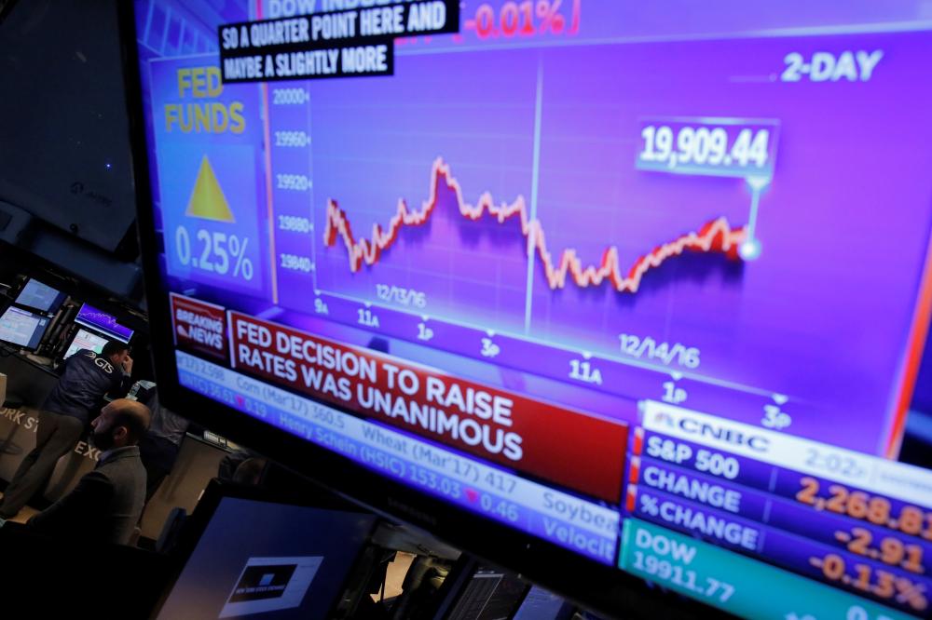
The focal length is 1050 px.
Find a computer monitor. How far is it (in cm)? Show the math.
Location: (263, 557)
Edges: (175, 573), (367, 538)
Size in pixels = √((367 − 175)² + (573 − 538)²) = 195 px
Real size ≈ 42.0 cm
Depth = focal length × real size ÷ size in pixels = 1050 × 42.0 ÷ 195 = 226.2 cm
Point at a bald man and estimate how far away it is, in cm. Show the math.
Location: (107, 482)
Edges: (81, 538), (141, 404)
Size in pixels = √((141 − 81)² + (538 − 404)²) = 147 px
Real size ≈ 67.9 cm
Depth = focal length × real size ÷ size in pixels = 1050 × 67.9 ÷ 147 = 485.0 cm
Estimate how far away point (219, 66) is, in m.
2.207
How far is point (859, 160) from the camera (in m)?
1.539
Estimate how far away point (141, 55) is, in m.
2.358
